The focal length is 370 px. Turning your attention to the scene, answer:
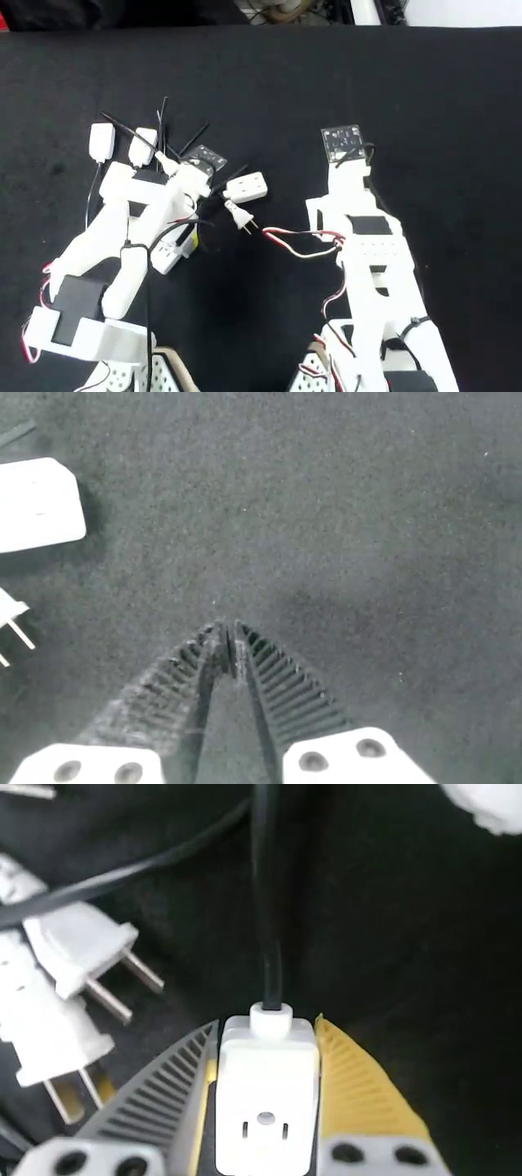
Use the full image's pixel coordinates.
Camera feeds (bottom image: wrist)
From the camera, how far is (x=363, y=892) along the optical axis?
0.335 ft

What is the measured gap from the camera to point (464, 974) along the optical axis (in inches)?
4.48

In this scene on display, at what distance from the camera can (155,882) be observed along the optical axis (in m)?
0.101

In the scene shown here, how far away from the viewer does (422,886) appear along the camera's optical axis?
0.333 feet

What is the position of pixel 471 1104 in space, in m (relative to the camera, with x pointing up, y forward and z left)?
(-0.048, 0.138, -0.081)

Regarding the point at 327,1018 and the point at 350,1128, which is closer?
the point at 350,1128

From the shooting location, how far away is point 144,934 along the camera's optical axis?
108 mm

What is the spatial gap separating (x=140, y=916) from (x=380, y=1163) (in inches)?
3.32

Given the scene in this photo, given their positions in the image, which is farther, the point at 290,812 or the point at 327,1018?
the point at 327,1018

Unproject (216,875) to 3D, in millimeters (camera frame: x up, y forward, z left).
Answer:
(27, 100, 10)

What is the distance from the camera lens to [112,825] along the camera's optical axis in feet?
0.310

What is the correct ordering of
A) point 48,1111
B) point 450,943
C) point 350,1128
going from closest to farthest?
point 350,1128, point 450,943, point 48,1111

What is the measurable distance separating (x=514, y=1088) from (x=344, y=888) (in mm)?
101

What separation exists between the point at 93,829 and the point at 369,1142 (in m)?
0.098

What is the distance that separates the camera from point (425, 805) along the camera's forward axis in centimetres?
9.2

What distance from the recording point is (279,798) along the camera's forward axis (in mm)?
92

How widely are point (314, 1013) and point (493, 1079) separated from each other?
0.234ft
